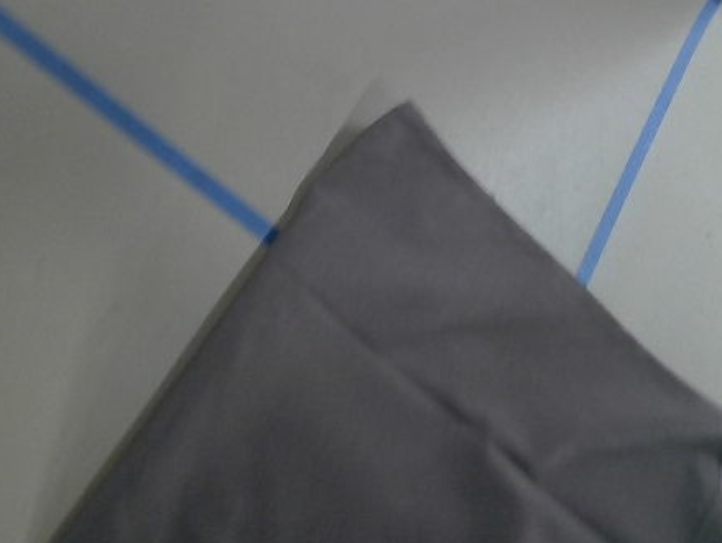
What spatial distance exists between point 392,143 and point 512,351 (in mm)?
127

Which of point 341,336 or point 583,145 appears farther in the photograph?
point 583,145

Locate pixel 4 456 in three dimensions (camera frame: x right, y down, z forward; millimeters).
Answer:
(-136, 70, 295)

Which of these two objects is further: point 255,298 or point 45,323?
point 255,298

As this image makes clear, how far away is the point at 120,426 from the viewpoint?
314mm

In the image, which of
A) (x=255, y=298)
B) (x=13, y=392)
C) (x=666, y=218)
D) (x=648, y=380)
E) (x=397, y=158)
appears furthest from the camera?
(x=666, y=218)

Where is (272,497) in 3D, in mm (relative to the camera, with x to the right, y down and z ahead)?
(-39, 99, 336)

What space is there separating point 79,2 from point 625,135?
0.32 m

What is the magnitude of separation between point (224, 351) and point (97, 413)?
5.8 cm

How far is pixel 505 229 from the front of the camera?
418 mm

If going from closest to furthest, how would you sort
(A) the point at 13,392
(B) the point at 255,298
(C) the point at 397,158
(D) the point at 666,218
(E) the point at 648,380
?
1. (A) the point at 13,392
2. (B) the point at 255,298
3. (C) the point at 397,158
4. (E) the point at 648,380
5. (D) the point at 666,218

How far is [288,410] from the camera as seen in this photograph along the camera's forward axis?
346mm

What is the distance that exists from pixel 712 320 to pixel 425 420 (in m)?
0.22

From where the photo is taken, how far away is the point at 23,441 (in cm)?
29.8

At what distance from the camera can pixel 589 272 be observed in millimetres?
440

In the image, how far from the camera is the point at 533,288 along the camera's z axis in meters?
0.42

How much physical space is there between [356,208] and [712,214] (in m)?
0.26

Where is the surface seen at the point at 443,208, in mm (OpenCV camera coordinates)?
(43, -33, 402)

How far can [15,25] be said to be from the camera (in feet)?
1.06

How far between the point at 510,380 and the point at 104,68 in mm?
249

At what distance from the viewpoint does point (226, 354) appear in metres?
0.34

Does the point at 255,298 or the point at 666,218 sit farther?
the point at 666,218

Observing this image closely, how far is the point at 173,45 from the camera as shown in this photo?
352 millimetres
